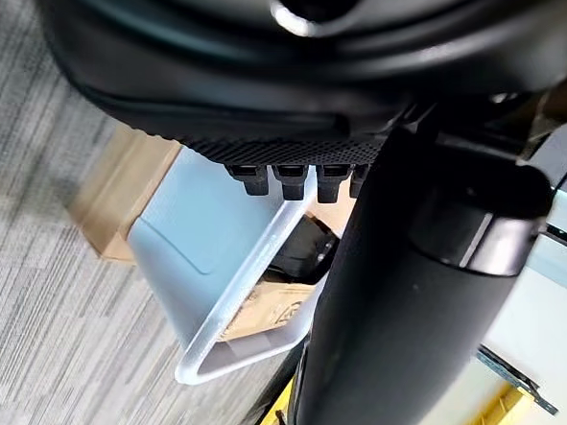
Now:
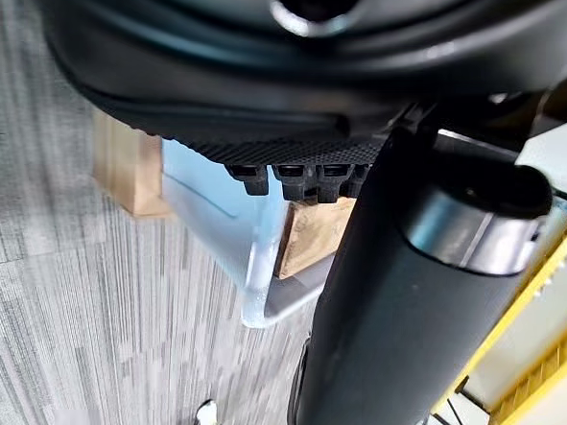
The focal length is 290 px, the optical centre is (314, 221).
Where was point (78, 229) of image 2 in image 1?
[24, 250]
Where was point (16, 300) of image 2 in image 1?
out of view
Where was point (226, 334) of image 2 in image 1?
[116, 401]
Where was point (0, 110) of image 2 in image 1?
[17, 132]
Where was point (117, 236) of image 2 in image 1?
[57, 266]
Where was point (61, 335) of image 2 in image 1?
out of view
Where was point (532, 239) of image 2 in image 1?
on the gripper
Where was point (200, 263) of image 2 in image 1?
[124, 313]
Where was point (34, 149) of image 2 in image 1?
[27, 170]
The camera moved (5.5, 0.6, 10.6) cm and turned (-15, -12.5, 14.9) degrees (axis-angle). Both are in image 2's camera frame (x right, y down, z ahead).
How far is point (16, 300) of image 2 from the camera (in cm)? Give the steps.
In image 1: out of view, so can't triangulate
Depth by eye ≈ 58.8 cm
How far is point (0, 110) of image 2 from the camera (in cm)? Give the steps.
In image 1: (17, 132)
Lens distortion: too large to triangulate
Depth by eye ≈ 43.6 cm
